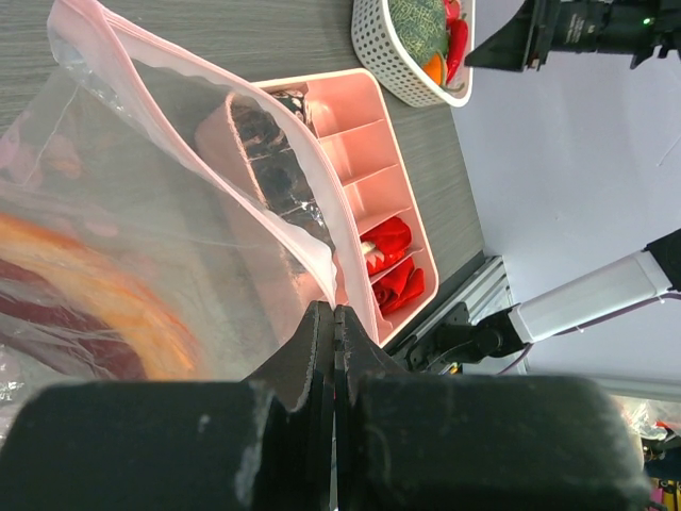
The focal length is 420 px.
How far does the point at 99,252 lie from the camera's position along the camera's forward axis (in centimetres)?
22.3

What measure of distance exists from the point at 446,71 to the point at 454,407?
729 mm

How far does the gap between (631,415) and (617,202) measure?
0.45m

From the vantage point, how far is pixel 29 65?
330 mm

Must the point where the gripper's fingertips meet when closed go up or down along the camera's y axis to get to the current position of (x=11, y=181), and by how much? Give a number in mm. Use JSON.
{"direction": "up", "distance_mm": 59}

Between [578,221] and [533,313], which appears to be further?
[578,221]

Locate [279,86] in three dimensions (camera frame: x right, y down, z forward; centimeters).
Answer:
(-6.1, -16.8, 40.9)

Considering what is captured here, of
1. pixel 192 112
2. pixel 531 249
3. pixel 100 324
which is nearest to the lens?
pixel 100 324

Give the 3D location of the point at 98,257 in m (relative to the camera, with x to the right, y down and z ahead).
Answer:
(-0.131, 0.000, 0.223)

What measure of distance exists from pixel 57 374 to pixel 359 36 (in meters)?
0.56

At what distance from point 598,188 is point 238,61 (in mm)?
651

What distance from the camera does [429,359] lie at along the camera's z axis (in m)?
0.67

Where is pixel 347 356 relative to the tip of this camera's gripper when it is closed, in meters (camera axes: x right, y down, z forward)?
(0.005, 0.004, -0.056)

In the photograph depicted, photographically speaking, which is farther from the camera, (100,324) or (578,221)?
(578,221)

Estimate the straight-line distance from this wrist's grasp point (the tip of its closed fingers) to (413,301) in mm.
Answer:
406

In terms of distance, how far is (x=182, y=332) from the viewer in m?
0.22

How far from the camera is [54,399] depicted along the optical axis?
0.03 meters

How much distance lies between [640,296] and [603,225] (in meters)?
0.32

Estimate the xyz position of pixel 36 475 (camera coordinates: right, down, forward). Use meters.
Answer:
(-0.022, 0.016, 0.029)

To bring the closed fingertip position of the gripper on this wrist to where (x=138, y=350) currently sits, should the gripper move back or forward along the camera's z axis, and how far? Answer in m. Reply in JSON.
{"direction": "forward", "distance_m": 0.074}

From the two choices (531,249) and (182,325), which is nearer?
(182,325)

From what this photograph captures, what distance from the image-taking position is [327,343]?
10.2 centimetres

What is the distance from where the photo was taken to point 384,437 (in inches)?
1.26

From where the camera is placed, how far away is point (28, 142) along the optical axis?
0.744ft

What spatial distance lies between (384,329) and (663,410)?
696 mm

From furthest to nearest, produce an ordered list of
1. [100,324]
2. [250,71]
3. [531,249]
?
[531,249] → [250,71] → [100,324]

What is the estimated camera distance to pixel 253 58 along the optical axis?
0.49 m
